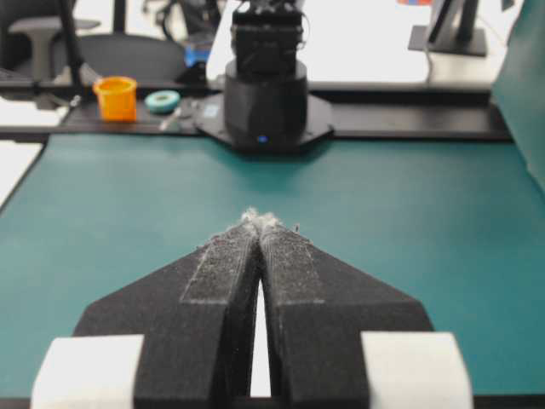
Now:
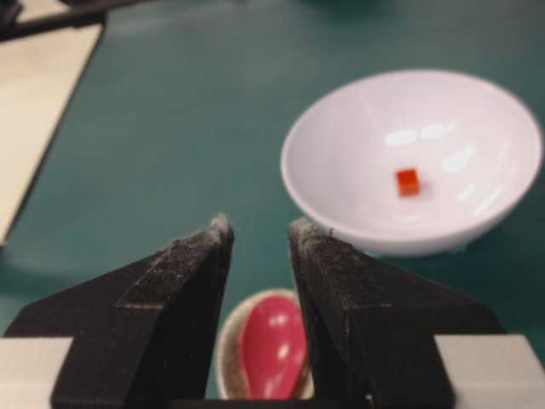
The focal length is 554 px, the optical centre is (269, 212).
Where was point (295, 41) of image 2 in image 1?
[219, 199]
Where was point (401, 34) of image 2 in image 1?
[307, 213]
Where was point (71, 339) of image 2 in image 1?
on the gripper
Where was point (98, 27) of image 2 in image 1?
[41, 143]
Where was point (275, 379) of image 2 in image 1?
out of view
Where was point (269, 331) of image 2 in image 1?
out of view
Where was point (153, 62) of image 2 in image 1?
[88, 190]
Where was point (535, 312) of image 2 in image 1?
out of view
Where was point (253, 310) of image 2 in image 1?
out of view
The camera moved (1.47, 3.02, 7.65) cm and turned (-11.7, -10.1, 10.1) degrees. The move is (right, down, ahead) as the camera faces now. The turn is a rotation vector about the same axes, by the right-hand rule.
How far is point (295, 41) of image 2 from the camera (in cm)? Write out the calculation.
Match in image 1: (219, 199)
Lens distortion: small
Without the rotation = (219, 199) rotated by (11.7, 10.1, -10.1) degrees = (305, 85)
Parallax in y = 85 − 41 = 44 px
Pixels from centre = 85 − 212 = -127 px
Depth = (focal length × move down − pixels from centre × move ahead) ÷ parallax = (554 × 3.02 − (-127) × 7.65) ÷ 44 = (1673.08 − (-971.55)) ÷ 44 = 2644.63 ÷ 44 = 60.1 cm
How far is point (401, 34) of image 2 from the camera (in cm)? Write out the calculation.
Match in image 1: (307, 213)
Lens distortion: small
Without the rotation = (307, 213) rotated by (11.7, 10.1, -10.1) degrees = (398, 81)
Parallax in y = 81 − 34 = 47 px
Pixels from centre = 81 − 212 = -131 px
Depth = (focal length × move down − pixels from centre × move ahead) ÷ parallax = (554 × 3.02 − (-131) × 7.65) ÷ 47 = (1673.08 − (-1002.15)) ÷ 47 = 2675.23 ÷ 47 = 56.9 cm
